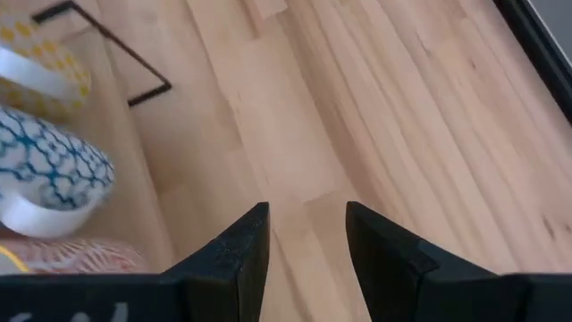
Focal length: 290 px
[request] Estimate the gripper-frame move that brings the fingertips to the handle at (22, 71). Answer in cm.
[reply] left by 17.2 cm, up by 4.7 cm, forward by 9.1 cm
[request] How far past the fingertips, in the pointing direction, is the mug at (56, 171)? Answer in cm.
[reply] 7.6 cm
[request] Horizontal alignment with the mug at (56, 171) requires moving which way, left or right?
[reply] left
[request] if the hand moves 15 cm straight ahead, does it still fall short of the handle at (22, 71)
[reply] no
